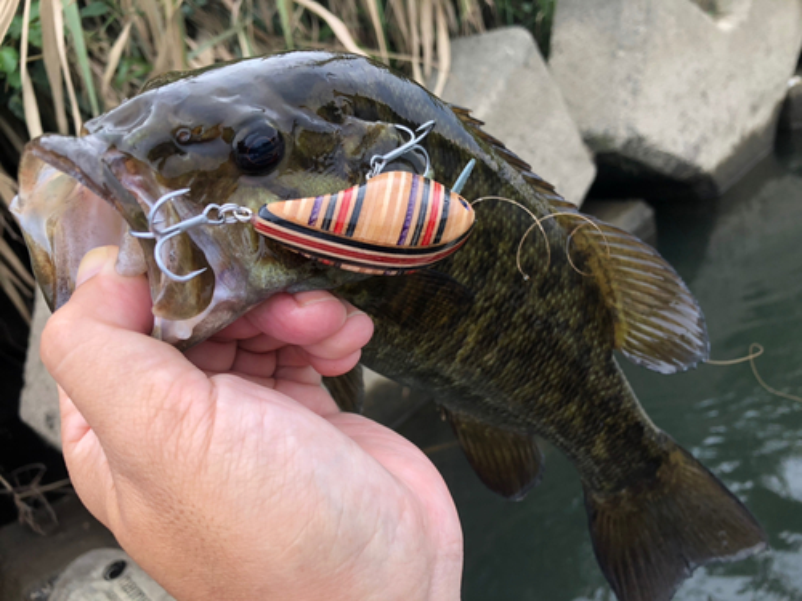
depth from camera for the fishing lure @ (350, 218)
Measure in m.
Around 0.199 metres.
what depth is the spot at (388, 324) at
Measure in m.
Around 0.261 metres.
Find the real distance, not the image one, between the spot at (287, 217) and the fishing lure @ (350, 218). Measure in m.
Around 0.015 metres.
what is distance of the spot at (287, 217) to the camera
Measure in m.
Around 0.197 metres.
